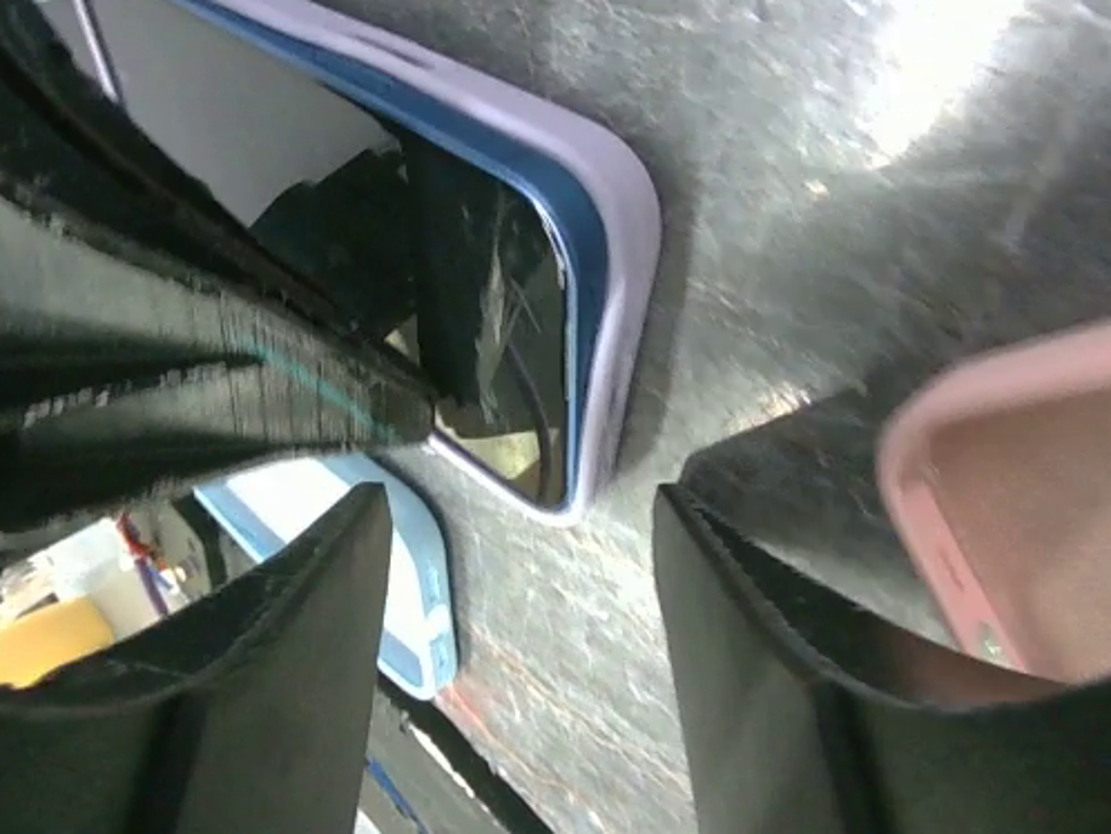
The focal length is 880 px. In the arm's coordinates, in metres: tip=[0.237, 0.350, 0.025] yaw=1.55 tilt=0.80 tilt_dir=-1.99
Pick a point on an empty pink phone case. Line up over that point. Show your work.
Empty pink phone case: pixel (1078, 489)
Going straight down, the gripper lands at: (547, 488)
Error right in the picture ≈ 0.072 m
Error up in the picture ≈ 0.035 m
Picture right, in the arm's axes = (cos(yaw), sin(yaw)) = (cos(1.55), sin(1.55)) = (0.021, 1.000)
Picture up, in the arm's axes = (-sin(yaw), cos(yaw)) = (-1.000, 0.021)
Move = error right * picture right + error up * picture up = 0.072 * (0.021, 1.000) + 0.035 * (-1.000, 0.021) = (-0.033, 0.073) m
Target = tip + move = (0.237, 0.350) + (-0.033, 0.073) = (0.204, 0.423) m
Distance to move = sqrt((-0.033)^2 + 0.073^2) = 0.080 m
Already lined up (within 0.02 m)? 0.080 >= 0.02, so no
